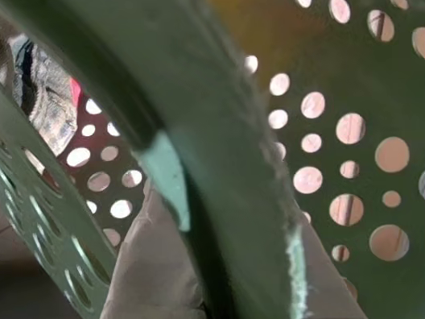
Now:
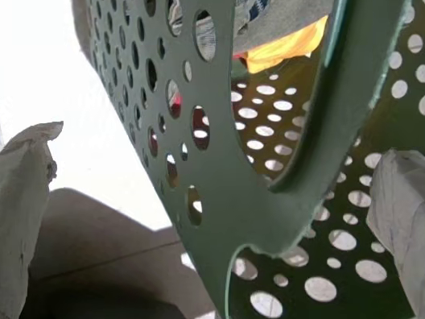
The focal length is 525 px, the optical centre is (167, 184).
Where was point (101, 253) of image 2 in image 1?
out of view
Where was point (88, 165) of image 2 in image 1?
out of view
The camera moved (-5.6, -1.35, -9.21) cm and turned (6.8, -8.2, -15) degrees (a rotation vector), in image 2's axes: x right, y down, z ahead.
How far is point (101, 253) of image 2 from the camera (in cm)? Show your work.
In image 1: out of view, so can't triangulate
Depth: about 65.4 cm
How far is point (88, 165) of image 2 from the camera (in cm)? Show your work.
In image 1: out of view, so can't triangulate
Depth: about 58.3 cm
